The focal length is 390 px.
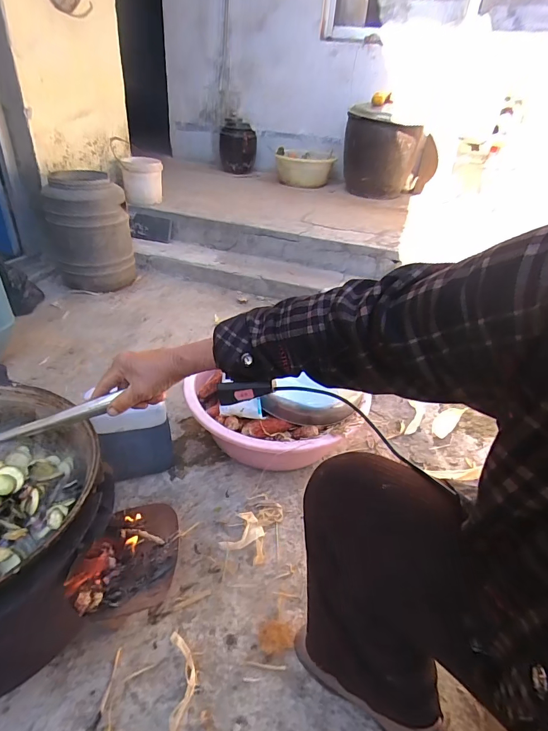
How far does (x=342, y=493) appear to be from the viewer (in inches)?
15.30

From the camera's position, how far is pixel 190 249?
1957mm

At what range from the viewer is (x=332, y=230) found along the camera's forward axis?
1.84 m

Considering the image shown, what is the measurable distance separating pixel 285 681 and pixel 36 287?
1535 mm

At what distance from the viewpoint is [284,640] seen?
2.060 ft

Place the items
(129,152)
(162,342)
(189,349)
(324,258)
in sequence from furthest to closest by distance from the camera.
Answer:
(129,152), (324,258), (162,342), (189,349)

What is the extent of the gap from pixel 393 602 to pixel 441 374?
0.24 meters

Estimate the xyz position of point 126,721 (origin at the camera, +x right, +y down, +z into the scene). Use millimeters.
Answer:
(-209, 506, 551)

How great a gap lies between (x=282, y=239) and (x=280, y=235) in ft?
0.06

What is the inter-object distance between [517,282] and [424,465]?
86.8cm

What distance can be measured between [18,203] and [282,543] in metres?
1.68

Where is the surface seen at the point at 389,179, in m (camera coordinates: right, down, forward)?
(0.760, -1.221, 2.546)

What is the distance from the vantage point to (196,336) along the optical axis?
143.5 centimetres

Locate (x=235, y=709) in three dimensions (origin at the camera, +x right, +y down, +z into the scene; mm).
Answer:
(-56, 501, 565)

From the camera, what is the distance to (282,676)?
0.60 meters

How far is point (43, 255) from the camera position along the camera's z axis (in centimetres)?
173.1

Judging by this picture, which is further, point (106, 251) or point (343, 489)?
point (106, 251)

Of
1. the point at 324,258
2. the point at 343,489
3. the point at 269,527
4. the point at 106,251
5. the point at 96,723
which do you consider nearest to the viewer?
the point at 343,489

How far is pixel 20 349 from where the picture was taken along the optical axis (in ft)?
4.25

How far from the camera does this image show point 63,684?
0.57 metres

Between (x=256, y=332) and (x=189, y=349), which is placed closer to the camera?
(x=256, y=332)

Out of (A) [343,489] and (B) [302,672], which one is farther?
(B) [302,672]

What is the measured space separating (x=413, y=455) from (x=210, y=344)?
75.6cm
